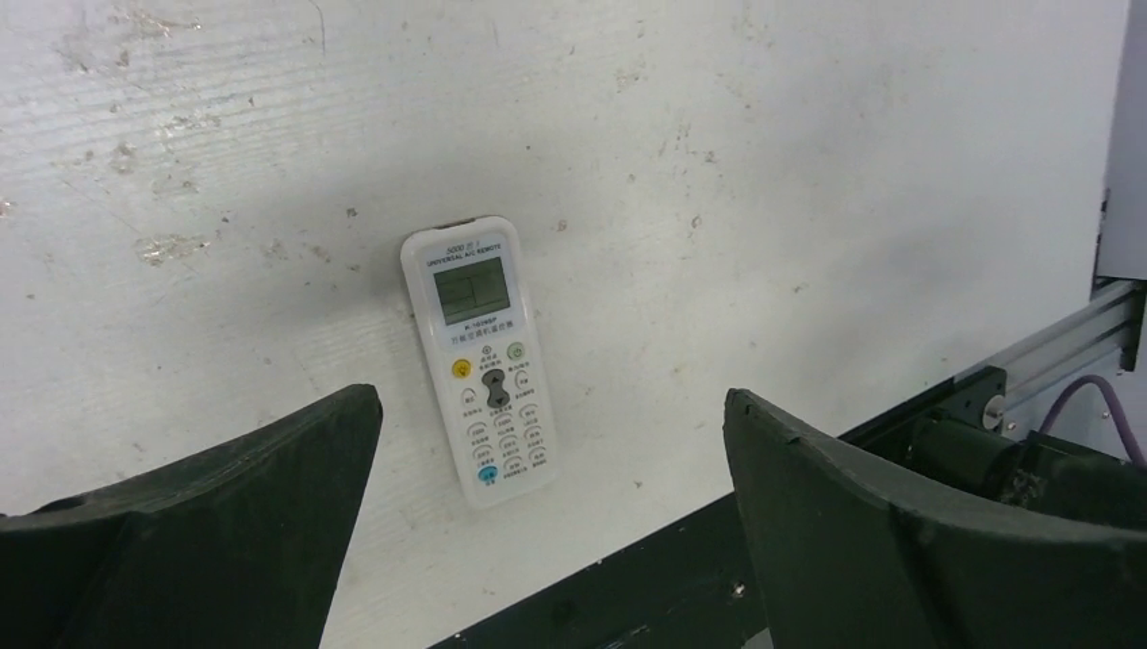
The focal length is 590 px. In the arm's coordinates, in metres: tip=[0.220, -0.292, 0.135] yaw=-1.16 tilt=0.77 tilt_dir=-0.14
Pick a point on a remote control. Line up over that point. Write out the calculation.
Remote control: at (460, 256)
Spot straight below the gripper: (443, 315)
Gap right in the picture ≈ 0.008 m
Gap up in the picture ≈ 0.025 m
Picture right, in the arm's axes = (cos(yaw), sin(yaw)) = (cos(-1.16), sin(-1.16)) = (0.399, -0.917)
Picture up, in the arm's axes = (-sin(yaw), cos(yaw)) = (0.917, 0.399)
Move = gap right × picture right + gap up × picture up = 0.008 × (0.399, -0.917) + 0.025 × (0.917, 0.399) = (0.026, 0.003) m
New position = tip + move = (0.220, -0.292) + (0.026, 0.003) = (0.246, -0.289) m
Length of the move = √(0.026² + 0.003²) = 0.026 m
Lined up before moving (within 0.02 m)? 0.026 ≥ 0.02, so no
